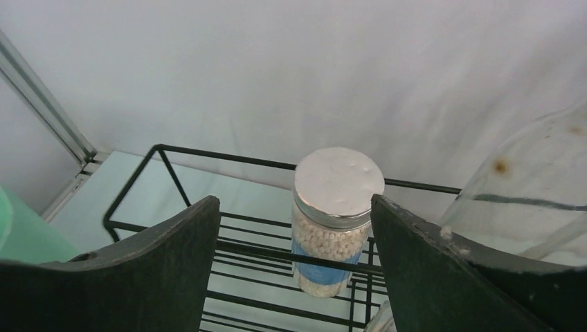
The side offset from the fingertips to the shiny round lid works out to 2.8 centimetres to the right.
